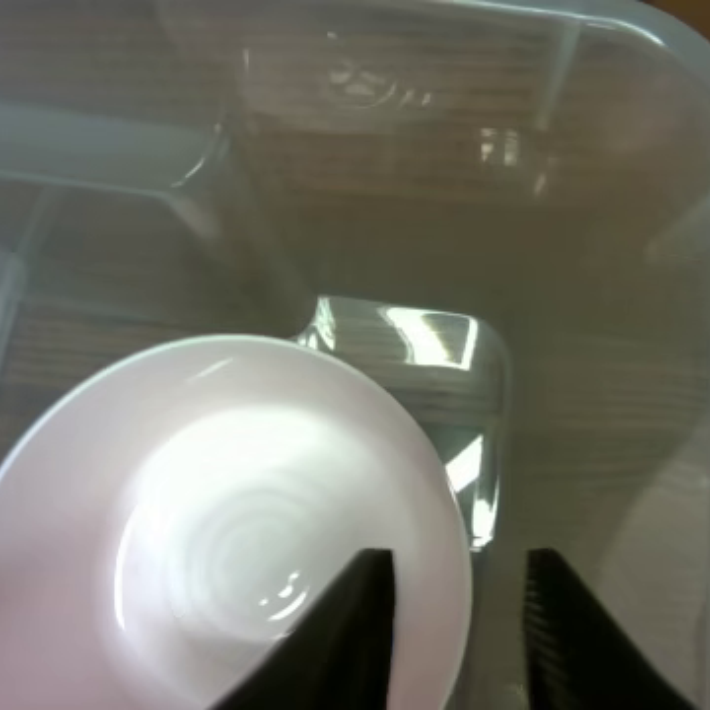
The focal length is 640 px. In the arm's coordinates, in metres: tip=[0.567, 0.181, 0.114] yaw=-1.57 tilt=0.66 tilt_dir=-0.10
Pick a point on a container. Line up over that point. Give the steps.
Container: pixel (30, 253)
Where the gripper would land: (426, 553)
Error right in the picture ≈ -0.124 m
Error up in the picture ≈ 0.086 m
Picture right, in the arm's axes = (cos(yaw), sin(yaw)) = (cos(-1.57), sin(-1.57)) = (0.001, -1.000)
Picture up, in the arm's axes = (-sin(yaw), cos(yaw)) = (1.000, 0.001)
Move = error right × picture right + error up × picture up = -0.124 × (0.001, -1.000) + 0.086 × (1.000, 0.001) = (0.086, 0.124) m
New position = tip + move = (0.567, 0.181) + (0.086, 0.124) = (0.653, 0.305) m
Distance to move = √(0.086² + 0.124²) = 0.151 m
Lined up before moving (within 0.02 m)? 0.151 ≥ 0.02, so no
